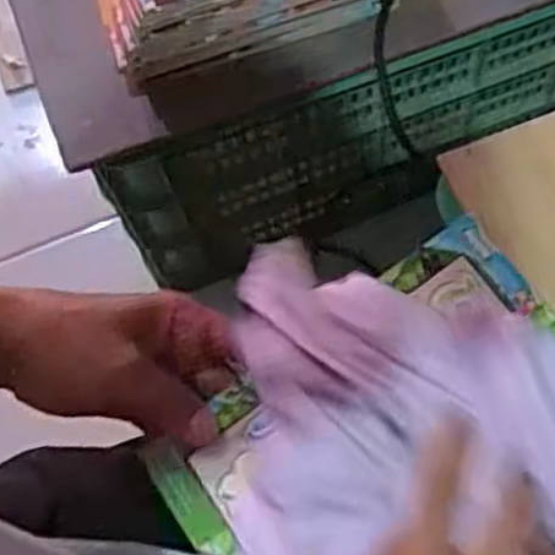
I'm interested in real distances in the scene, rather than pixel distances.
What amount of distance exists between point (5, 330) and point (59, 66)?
35.9 cm

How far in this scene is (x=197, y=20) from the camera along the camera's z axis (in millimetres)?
627

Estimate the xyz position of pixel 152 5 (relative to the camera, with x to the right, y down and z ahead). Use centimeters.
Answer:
(-8.8, -19.3, 60.9)

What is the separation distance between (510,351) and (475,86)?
462mm

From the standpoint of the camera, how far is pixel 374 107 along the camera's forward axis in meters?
0.767

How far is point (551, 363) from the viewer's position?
0.411 meters

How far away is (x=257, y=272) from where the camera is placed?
0.446 m

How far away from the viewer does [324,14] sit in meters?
0.677

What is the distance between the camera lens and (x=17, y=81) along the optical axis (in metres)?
1.092

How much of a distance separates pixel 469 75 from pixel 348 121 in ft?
0.416

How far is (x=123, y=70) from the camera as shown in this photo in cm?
68.6

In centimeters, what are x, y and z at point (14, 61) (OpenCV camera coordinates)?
(-32.1, -26.9, 109.9)

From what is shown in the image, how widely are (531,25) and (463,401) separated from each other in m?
0.461

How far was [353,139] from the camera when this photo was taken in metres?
0.802

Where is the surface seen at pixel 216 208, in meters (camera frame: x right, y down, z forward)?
(-0.055, -0.065, 0.812)

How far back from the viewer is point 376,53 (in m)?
0.700
